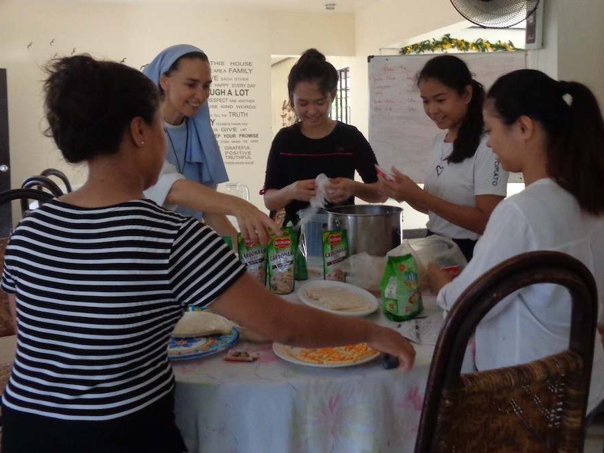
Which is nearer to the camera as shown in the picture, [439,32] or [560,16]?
[560,16]

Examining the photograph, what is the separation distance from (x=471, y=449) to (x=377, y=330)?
33 centimetres

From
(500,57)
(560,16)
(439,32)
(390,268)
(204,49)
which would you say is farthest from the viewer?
(204,49)

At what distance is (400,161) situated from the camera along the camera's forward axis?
4.23 meters

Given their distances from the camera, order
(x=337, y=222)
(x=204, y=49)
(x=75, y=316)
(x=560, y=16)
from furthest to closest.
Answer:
(x=204, y=49) > (x=560, y=16) > (x=337, y=222) > (x=75, y=316)

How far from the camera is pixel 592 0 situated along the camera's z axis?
8.45ft

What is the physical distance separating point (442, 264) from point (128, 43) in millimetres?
5339

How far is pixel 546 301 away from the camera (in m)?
1.11

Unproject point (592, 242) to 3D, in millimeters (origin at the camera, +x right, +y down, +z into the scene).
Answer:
(640, 35, 1200)

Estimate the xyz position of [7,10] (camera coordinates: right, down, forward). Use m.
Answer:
(-2.98, -2.19, 5.61)

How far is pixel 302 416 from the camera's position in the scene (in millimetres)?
1076

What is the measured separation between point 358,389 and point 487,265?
1.20 feet

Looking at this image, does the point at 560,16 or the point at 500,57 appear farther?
the point at 500,57

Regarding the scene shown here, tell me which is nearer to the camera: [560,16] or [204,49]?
[560,16]

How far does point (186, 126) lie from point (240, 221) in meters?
0.78

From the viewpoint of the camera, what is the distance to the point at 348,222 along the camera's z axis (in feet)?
5.69

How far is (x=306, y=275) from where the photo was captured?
1805 millimetres

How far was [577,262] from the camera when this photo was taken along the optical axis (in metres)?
0.78

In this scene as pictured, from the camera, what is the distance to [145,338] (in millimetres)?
960

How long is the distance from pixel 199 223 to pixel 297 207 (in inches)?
63.3

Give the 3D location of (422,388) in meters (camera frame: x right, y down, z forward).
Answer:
(0.25, 0.34, 1.14)

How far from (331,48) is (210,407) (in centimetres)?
621

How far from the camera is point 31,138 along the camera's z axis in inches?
227
